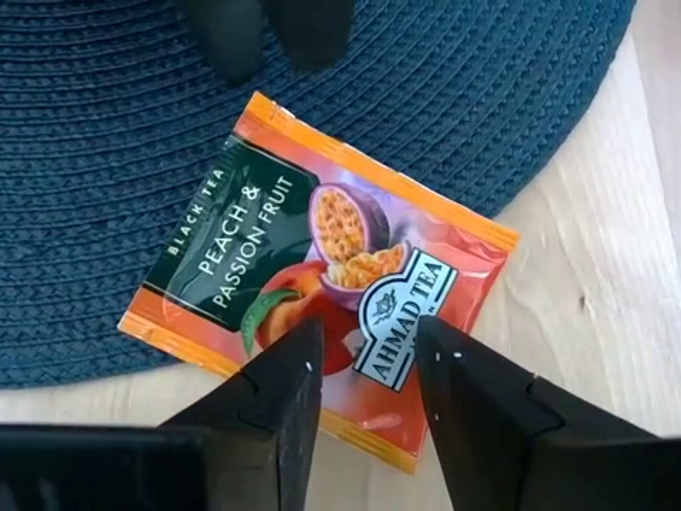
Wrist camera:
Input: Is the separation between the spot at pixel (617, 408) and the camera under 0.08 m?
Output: Nope.
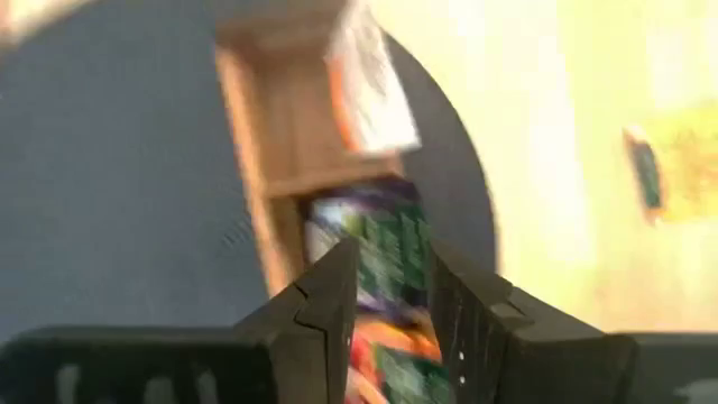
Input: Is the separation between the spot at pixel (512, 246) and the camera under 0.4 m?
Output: Yep.
